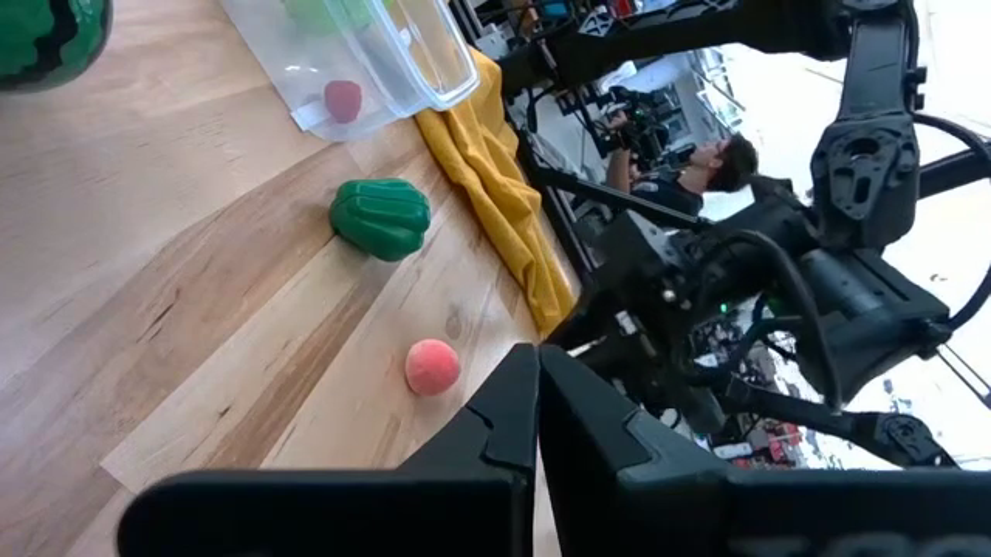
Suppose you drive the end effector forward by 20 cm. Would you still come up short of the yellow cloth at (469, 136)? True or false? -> true
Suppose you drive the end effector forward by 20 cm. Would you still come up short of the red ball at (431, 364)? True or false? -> false
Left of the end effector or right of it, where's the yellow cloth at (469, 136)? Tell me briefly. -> For the yellow cloth at (469, 136), it's left.
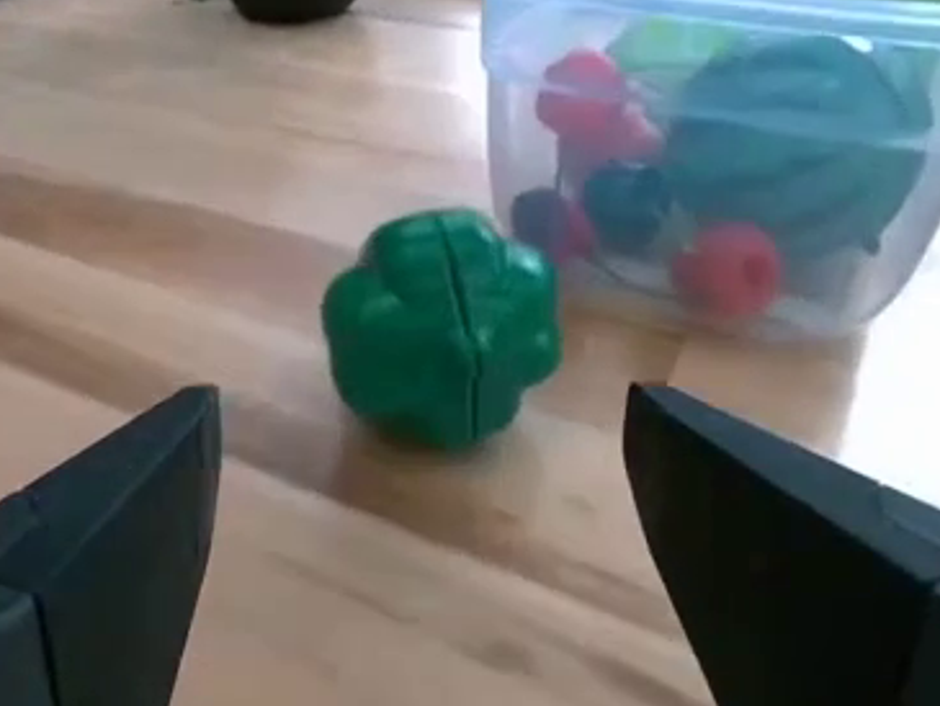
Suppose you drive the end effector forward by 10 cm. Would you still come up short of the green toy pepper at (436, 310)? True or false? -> false
